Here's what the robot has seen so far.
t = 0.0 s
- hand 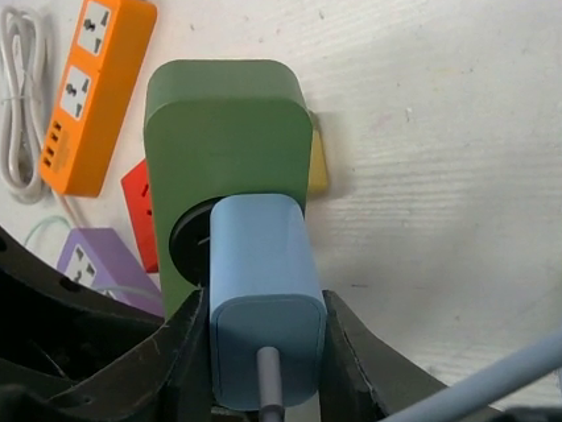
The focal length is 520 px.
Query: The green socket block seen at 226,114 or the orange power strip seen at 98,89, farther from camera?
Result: the orange power strip
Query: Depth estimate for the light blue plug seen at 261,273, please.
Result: 12.1 centimeters
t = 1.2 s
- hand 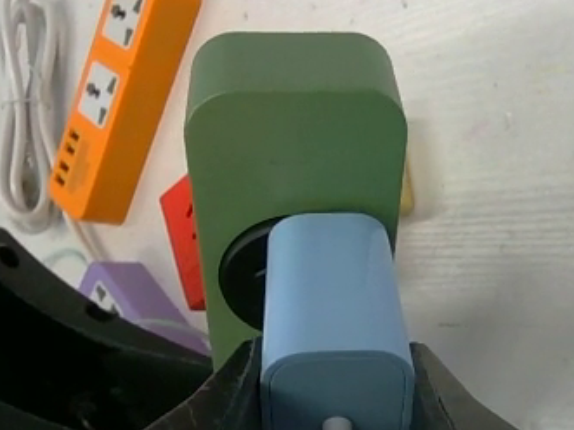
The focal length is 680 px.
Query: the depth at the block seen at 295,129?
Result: 13.9 centimeters
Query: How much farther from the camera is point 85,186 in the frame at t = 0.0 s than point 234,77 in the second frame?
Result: 26.7 centimeters
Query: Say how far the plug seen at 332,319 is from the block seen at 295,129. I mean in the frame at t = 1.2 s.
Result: 4.0 centimeters
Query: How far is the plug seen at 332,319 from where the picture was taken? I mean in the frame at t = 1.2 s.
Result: 12.2 centimeters
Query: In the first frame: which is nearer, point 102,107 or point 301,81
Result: point 301,81
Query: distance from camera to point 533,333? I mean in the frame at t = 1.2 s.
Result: 25.8 centimeters
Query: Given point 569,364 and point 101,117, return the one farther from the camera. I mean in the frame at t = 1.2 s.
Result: point 101,117
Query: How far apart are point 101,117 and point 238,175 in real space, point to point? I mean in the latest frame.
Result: 30.4 centimeters
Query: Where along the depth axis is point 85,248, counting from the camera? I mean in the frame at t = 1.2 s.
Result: 46.9 centimeters
